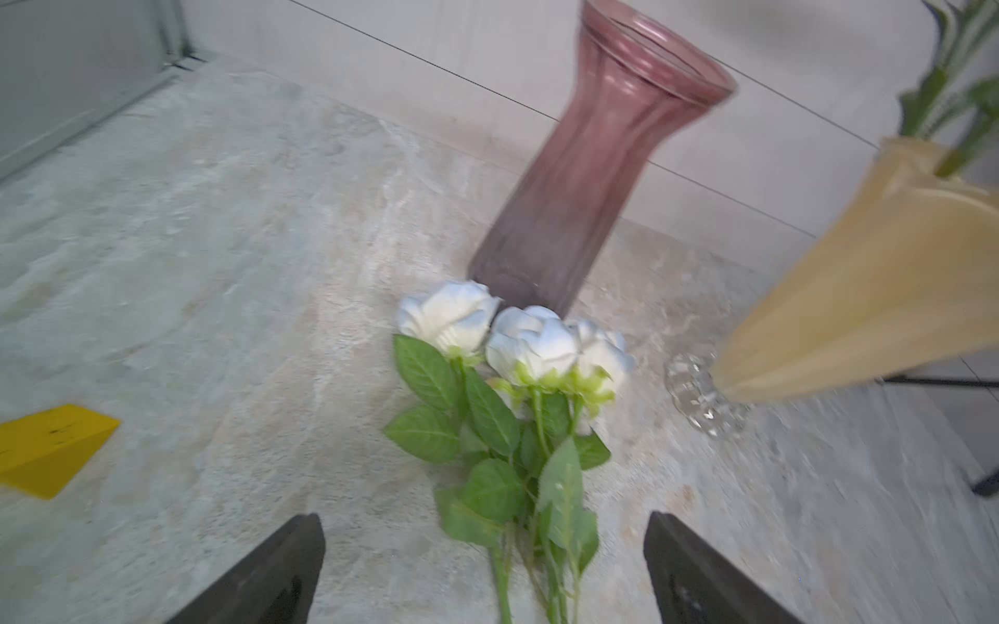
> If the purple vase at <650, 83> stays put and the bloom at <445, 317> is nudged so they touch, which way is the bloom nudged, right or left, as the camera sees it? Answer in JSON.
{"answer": "right"}
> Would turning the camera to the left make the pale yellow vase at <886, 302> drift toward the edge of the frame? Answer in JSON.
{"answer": "yes"}
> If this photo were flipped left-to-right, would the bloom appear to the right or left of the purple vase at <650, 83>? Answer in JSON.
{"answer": "right"}
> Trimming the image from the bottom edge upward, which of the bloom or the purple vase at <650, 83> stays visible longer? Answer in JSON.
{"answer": "the purple vase"}
